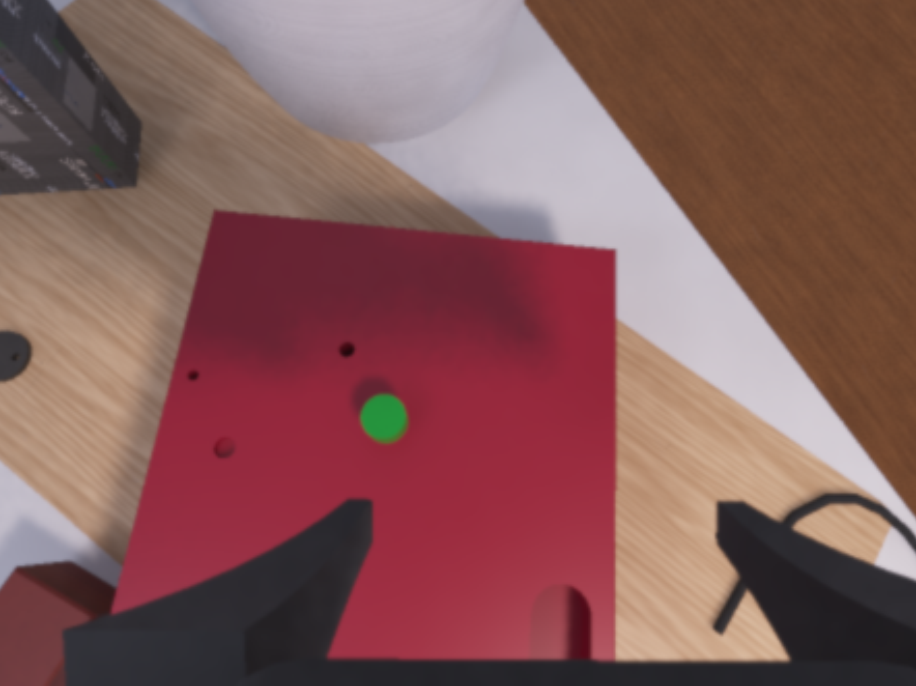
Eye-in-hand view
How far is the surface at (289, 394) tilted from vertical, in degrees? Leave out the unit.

90

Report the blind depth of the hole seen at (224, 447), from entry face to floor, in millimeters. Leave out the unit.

4

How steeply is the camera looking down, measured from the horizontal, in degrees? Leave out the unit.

74

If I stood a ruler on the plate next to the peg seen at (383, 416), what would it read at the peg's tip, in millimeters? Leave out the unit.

14

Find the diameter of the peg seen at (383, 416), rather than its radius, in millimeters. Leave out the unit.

17

